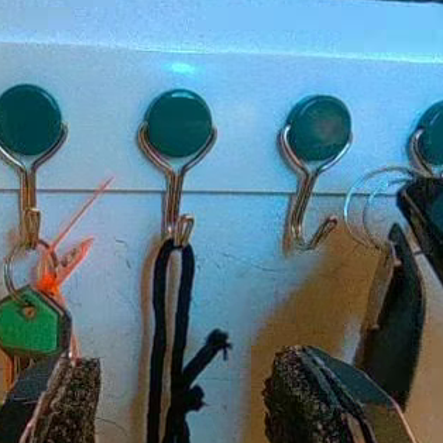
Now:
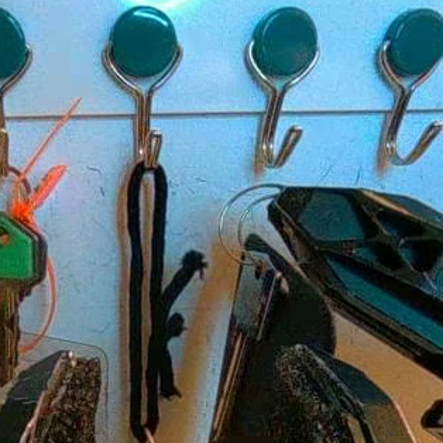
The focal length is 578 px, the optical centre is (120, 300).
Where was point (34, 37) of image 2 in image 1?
[70, 115]
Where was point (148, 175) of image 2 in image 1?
[177, 253]
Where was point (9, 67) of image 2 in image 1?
[43, 143]
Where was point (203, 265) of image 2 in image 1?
[227, 346]
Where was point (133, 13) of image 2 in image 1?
[169, 95]
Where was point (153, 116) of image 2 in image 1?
[183, 193]
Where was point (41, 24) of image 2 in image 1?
[78, 102]
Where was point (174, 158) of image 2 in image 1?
[202, 234]
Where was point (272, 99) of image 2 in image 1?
[304, 181]
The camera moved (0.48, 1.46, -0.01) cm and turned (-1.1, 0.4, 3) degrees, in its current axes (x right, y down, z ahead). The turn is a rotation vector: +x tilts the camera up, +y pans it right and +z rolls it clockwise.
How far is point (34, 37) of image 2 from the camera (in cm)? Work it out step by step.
In image 1: (70, 115)
Lens distortion: small
Without the rotation = (70, 115) rotated by (1.1, -0.4, -3) degrees = (56, 106)
Disparity in y = 106 − 37 = 69 px
Pixels from centre = 106 − 300 = -194 px
Depth = (focal length × move down − pixels from centre × move ahead) / disparity = (578 × 1.46 − (-194) × (-0.01)) / 69 = (843.88 − 1.94) / 69 = 841.94 / 69 = 12.2 cm
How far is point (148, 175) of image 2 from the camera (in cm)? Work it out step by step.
In image 1: (177, 253)
Lens distortion: small
Without the rotation = (177, 253) rotated by (1.1, -0.4, -3) degrees = (170, 239)
Disparity in y = 239 − 175 = 64 px
Pixels from centre = 239 − 300 = -61 px
Depth = (focal length × move down − pixels from centre × move ahead) / disparity = (578 × 1.46 − (-61) × (-0.01)) / 64 = (843.88 − 0.61) / 64 = 843.27 / 64 = 13.2 cm
